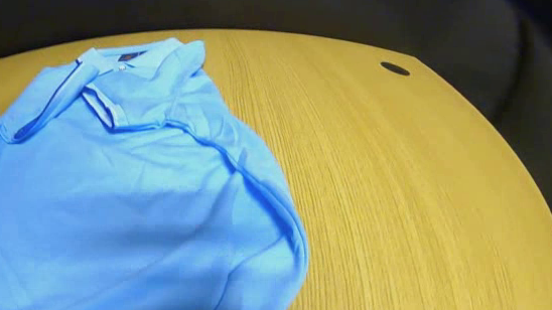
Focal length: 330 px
Prompt: What's the z-distance of the surface at 66,28 from the camera? [mm]
Response: 537 mm

Prompt: Check the photo: how much farther is the surface at 113,185 than the surface at 28,281? [mm]
Response: 82 mm

Prompt: camera to the surface at 44,170 distance pls
[mm]
Response: 228 mm

Prompt: What's the camera's distance to the surface at 303,293? [mm]
Response: 176 mm

Prompt: What's the distance from my viewpoint to the surface at 319,244? [mm]
Response: 208 mm

Prompt: What depth does the camera see the surface at 283,231 at? [mm]
Response: 206 mm

Prompt: So how far is the surface at 28,281 from the surface at 44,170? [mm]
Response: 127 mm

